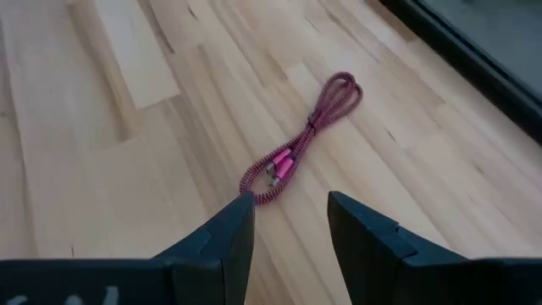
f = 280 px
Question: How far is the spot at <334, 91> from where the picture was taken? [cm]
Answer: 25.0cm

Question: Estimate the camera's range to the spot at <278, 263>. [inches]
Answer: 7.3in

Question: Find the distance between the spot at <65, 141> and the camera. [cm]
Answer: 22.2cm

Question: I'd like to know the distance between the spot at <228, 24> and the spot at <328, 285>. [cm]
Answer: 26.6cm

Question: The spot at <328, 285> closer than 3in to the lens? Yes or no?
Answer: No

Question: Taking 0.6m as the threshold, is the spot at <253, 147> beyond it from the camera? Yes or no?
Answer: No

